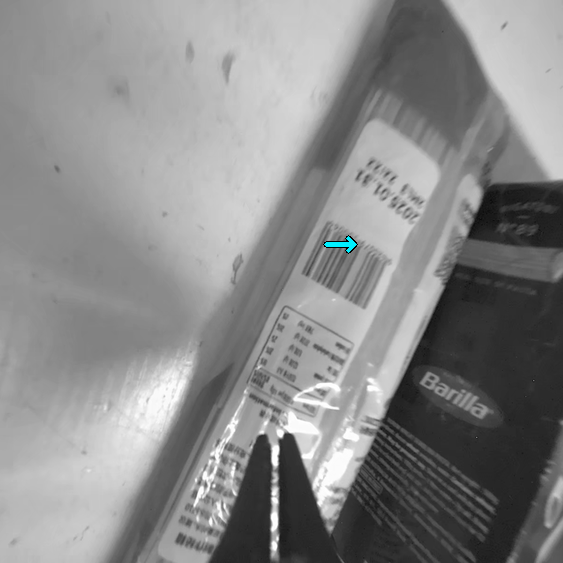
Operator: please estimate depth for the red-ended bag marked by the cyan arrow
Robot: 0.113 meters
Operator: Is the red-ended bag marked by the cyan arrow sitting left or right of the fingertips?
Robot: Right
